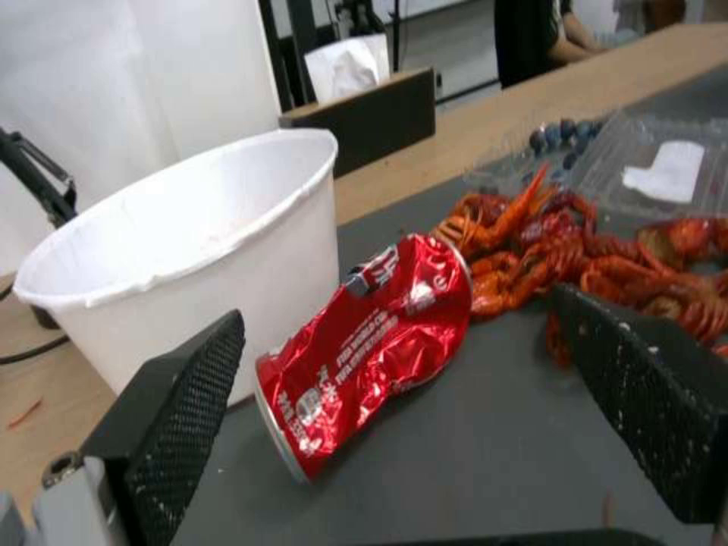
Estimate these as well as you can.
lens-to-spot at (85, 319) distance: 187mm.
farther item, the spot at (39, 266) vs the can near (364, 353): The spot at (39, 266).
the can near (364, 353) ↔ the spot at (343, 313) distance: 20mm.
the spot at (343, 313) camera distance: 187mm.
